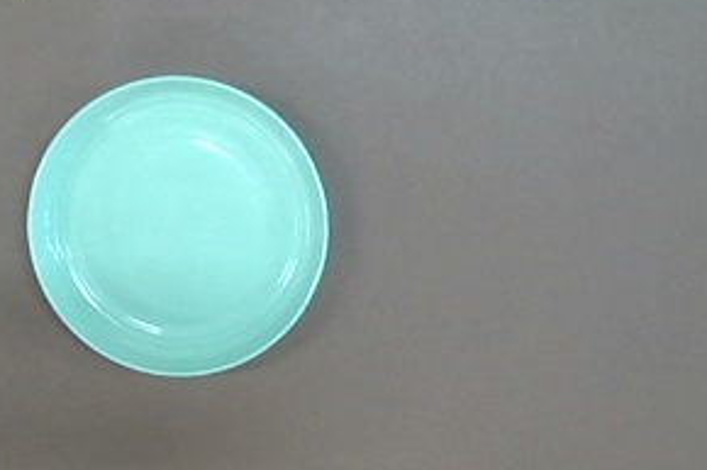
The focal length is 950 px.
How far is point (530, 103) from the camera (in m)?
0.623
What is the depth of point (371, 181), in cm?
63.7
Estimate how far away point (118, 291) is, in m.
0.652
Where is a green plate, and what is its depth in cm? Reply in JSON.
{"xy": [179, 205], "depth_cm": 64.0}
